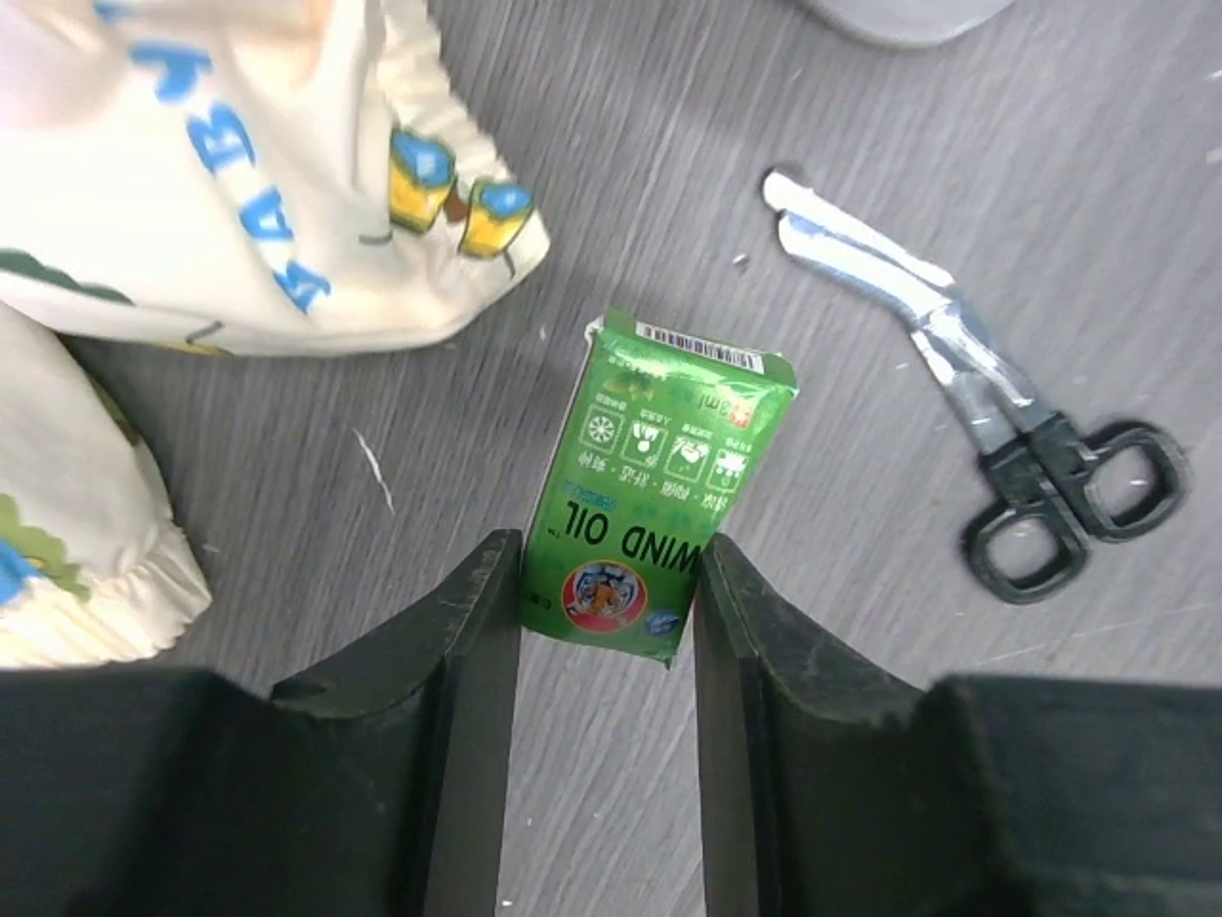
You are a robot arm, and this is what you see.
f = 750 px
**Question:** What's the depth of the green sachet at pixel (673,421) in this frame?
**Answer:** Close to 12.2cm.

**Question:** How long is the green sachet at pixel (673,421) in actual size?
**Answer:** 5.7cm.

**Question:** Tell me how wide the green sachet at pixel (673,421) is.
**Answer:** 3.0cm or so.

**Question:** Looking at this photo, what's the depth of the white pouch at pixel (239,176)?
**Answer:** Maybe 14.7cm.

